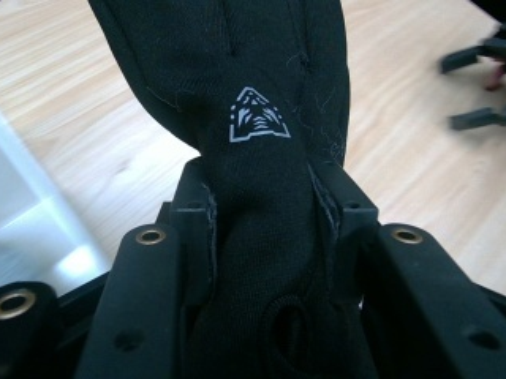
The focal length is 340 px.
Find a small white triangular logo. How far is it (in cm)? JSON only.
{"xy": [258, 117], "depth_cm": 9.9}
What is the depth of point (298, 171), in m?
0.09
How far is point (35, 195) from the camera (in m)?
0.27
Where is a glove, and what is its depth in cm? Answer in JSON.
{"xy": [250, 95], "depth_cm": 10.2}
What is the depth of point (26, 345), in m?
0.05
